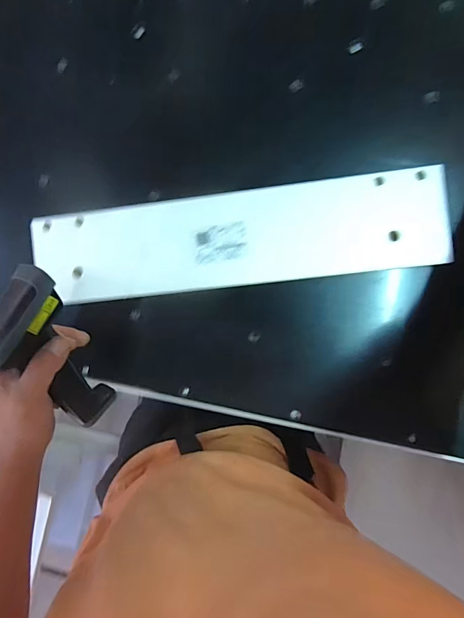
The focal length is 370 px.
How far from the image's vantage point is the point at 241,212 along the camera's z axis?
39.1cm

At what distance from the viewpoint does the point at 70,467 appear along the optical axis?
0.75m

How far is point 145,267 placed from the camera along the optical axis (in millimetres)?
409

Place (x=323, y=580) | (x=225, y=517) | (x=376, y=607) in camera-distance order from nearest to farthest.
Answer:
(x=376, y=607) → (x=323, y=580) → (x=225, y=517)

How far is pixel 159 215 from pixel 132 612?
35.0cm

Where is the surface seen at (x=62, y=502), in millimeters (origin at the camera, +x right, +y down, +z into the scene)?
(-337, 375, 726)

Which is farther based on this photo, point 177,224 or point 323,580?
point 177,224

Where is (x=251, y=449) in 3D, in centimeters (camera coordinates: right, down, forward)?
(2.3, 18.5, 50.8)

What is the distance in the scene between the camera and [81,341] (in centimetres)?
36.8

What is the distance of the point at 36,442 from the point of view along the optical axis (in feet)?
1.09

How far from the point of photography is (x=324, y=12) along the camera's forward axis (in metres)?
0.39

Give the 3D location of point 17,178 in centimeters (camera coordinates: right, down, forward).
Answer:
(-30.4, -18.6, 48.3)

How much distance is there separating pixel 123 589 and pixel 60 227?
351mm

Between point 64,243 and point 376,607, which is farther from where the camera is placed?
point 64,243

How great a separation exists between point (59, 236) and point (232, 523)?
34.9 cm

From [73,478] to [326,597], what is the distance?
649mm

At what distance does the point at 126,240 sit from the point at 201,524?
0.30 meters

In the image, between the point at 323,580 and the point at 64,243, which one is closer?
the point at 323,580

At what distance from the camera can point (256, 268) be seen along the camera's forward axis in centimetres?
39.5

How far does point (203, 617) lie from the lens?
0.860 feet

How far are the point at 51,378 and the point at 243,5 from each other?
44.9 centimetres

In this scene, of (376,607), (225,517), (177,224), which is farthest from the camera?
(177,224)

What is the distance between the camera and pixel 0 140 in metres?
0.46
